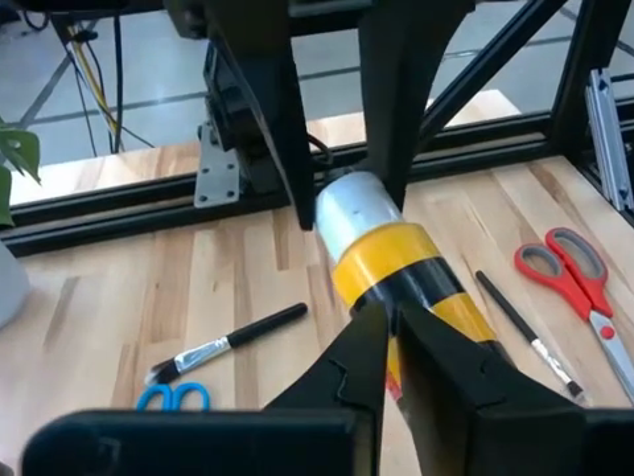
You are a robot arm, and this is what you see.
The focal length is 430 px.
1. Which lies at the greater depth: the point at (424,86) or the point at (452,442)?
The point at (424,86)
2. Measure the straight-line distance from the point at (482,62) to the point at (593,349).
284mm
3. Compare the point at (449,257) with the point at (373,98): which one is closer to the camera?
The point at (373,98)
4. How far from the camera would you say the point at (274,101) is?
123mm
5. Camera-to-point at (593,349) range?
325mm
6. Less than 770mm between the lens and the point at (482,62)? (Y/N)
Y
